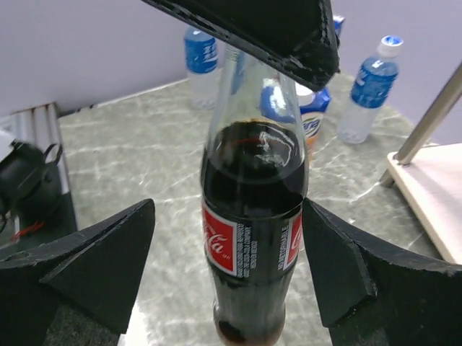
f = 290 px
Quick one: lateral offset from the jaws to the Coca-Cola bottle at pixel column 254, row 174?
Right by 1.4 cm.

